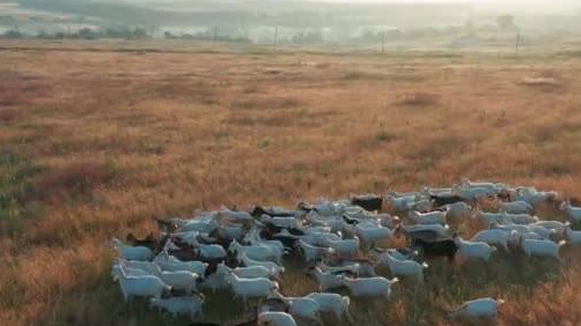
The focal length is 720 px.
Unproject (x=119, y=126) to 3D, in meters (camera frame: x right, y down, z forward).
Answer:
(-6.61, -1.41, 27.63)

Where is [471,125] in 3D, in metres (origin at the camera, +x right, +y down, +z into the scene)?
(6.88, -1.43, 27.57)

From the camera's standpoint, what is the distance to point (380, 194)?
55.0 ft

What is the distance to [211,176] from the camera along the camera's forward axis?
60.4ft

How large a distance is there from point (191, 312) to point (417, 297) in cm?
311

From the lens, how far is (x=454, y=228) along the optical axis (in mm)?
13667

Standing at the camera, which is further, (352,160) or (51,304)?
(352,160)

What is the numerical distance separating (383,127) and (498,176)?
27.9 ft

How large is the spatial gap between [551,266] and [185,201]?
8002 mm

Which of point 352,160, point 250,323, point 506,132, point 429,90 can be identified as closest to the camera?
point 250,323

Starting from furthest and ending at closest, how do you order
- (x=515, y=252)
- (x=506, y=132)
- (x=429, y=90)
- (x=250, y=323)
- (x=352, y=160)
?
1. (x=429, y=90)
2. (x=506, y=132)
3. (x=352, y=160)
4. (x=515, y=252)
5. (x=250, y=323)

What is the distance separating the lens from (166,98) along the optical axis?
125 feet

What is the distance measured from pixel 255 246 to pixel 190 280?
1.54 meters

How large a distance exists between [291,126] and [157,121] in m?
5.46

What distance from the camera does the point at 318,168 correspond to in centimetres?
1982

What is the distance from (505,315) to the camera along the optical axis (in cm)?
932

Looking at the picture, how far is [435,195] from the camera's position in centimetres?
1498

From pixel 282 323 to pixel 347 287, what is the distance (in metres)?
1.62

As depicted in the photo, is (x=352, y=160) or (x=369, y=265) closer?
(x=369, y=265)

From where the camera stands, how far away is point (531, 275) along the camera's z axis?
11.0 metres

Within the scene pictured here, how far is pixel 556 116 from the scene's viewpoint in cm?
2950

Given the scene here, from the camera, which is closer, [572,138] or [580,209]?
[580,209]

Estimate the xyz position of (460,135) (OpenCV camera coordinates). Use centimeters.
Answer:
(579, -93, 2478)
